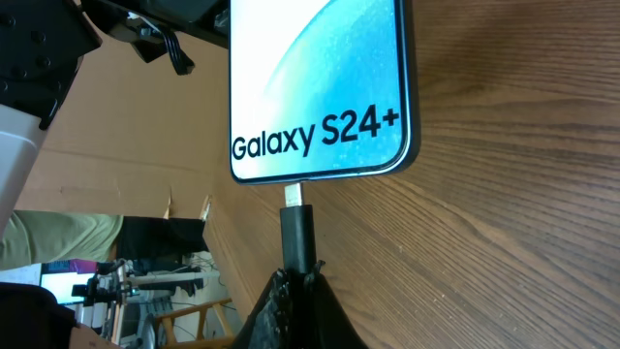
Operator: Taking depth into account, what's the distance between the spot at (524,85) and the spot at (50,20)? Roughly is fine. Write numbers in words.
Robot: thirty-five centimetres
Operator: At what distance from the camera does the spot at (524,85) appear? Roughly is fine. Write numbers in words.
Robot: twenty-seven centimetres
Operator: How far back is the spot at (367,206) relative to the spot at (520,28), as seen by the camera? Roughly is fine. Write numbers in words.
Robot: thirteen centimetres
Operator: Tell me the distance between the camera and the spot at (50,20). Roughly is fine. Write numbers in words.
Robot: eighteen centimetres
